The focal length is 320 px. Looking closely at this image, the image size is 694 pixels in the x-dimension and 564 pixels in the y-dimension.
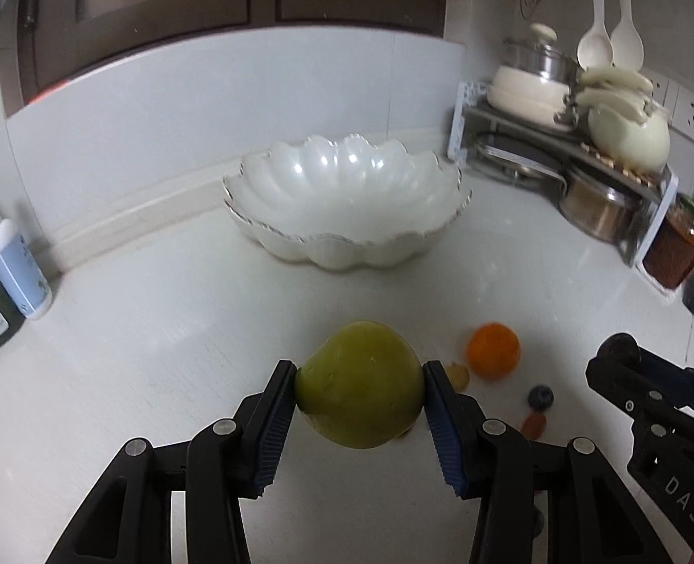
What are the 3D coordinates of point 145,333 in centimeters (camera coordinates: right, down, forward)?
(-19.6, 4.9, 25.9)

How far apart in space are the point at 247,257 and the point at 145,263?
140mm

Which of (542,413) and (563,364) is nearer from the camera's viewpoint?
(542,413)

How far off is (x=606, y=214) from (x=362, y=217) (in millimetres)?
389

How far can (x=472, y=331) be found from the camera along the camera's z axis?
268mm

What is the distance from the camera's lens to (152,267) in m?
0.329

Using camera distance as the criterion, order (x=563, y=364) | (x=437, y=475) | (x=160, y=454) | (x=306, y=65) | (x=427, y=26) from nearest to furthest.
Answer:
(x=160, y=454) < (x=437, y=475) < (x=563, y=364) < (x=306, y=65) < (x=427, y=26)

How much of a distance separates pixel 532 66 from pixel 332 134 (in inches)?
14.07

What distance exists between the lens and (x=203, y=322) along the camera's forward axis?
0.891 feet

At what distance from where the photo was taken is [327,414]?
9.4 cm

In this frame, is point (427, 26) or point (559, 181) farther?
point (427, 26)

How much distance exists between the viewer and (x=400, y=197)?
0.415m

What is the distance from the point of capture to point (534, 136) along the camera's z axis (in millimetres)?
391

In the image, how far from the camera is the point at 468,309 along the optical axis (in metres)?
0.288

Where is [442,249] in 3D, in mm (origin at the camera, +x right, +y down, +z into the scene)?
(112, -39, 358)

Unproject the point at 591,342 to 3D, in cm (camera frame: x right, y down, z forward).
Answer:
(25.4, 6.2, 25.1)

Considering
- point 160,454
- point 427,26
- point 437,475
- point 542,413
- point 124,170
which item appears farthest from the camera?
point 427,26

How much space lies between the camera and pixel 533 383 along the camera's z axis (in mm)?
223

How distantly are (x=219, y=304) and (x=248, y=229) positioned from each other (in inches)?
3.07

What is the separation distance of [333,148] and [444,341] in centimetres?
33.2

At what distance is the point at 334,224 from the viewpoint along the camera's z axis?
0.380m

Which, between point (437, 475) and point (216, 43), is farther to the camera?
point (216, 43)

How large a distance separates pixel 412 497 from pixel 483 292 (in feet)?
0.705
